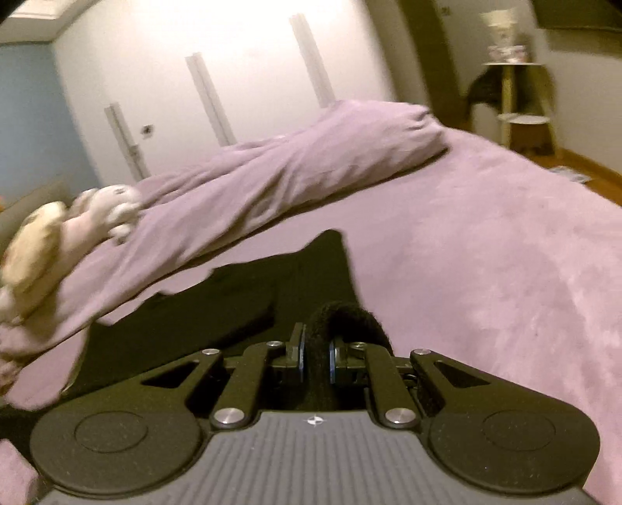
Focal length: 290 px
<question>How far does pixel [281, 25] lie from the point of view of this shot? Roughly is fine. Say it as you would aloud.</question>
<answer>one hundred fifty centimetres</answer>
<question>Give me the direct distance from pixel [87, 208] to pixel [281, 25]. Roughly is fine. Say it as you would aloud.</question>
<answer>one hundred seventy-eight centimetres</answer>
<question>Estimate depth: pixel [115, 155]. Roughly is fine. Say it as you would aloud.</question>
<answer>one hundred eighty-five centimetres</answer>
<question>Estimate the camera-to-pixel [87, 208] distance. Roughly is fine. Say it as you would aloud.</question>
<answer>sixty-seven centimetres</answer>
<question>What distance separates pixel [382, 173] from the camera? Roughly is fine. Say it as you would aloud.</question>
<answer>sixty-one centimetres</answer>
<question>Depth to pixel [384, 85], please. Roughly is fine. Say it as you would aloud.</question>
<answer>one hundred eighty centimetres</answer>
